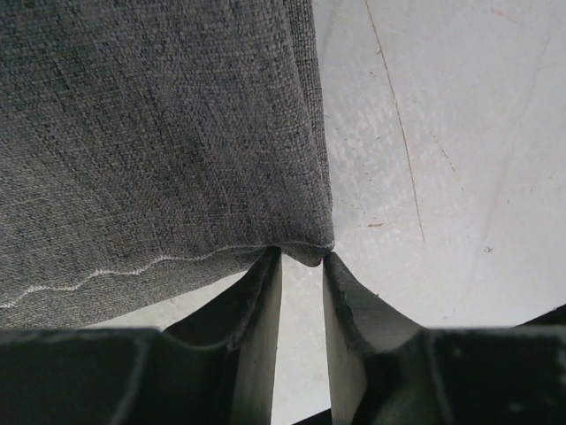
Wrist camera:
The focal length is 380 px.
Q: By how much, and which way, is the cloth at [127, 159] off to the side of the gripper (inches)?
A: left by 2.1in
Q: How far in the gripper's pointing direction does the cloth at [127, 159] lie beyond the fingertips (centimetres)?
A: 0.5cm
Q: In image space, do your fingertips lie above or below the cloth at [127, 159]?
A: below
